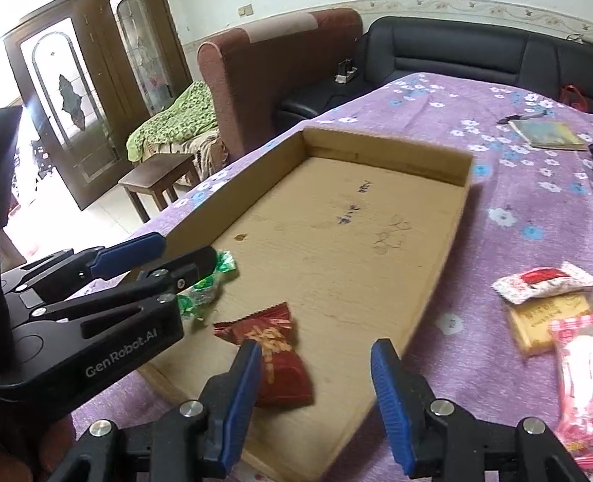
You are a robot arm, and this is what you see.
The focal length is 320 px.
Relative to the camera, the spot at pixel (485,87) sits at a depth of 50.8 cm.
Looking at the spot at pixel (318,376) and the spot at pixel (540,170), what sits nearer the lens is the spot at pixel (318,376).
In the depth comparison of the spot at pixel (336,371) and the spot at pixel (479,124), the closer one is the spot at pixel (336,371).
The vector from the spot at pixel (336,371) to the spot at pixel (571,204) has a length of 28.1 cm.
